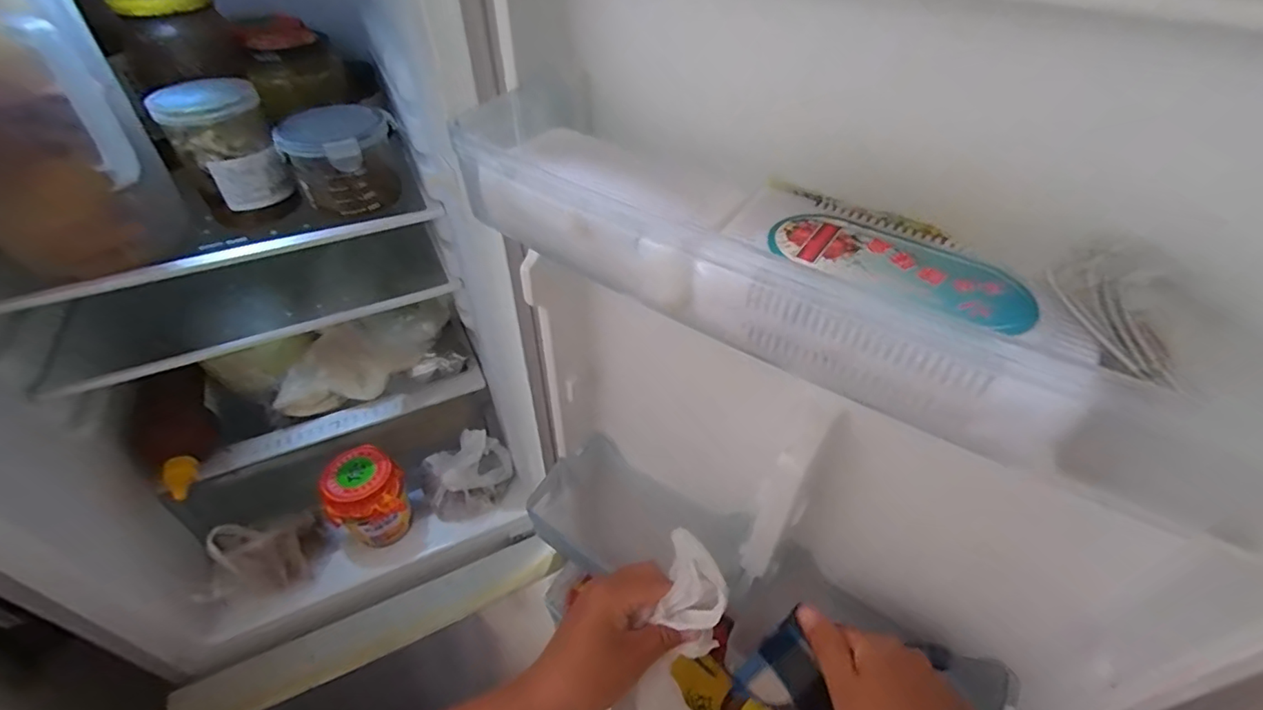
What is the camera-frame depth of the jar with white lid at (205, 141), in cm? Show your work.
Edge pixels: (193, 80), (246, 212)
Actual size across the line of sight ≈ 13.5 cm
Size in pixels = √((246 − 193)² + (212 − 80)²) = 142 px
Focal length ≈ 540 px
Depth = focal length × actual size ÷ size in pixels = 540 × 13.5 ÷ 142 = 51.3 cm
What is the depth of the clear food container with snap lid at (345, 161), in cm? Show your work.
Edge pixels: (281, 152), (396, 153)
Actual size across the line of sight ≈ 11.6 cm
Size in pixels = √((396 − 281)² + (153 − 152)²) = 115 px
Depth = focal length × actual size ÷ size in pixels = 540 × 11.6 ÷ 115 = 54.5 cm
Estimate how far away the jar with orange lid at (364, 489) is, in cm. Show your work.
Edge pixels: (368, 443), (368, 546)
Actual size across the line of sight ≈ 13.8 cm
Size in pixels = 546 − 443 = 103 px
Depth = focal length × actual size ÷ size in pixels = 540 × 13.8 ÷ 103 = 72.3 cm
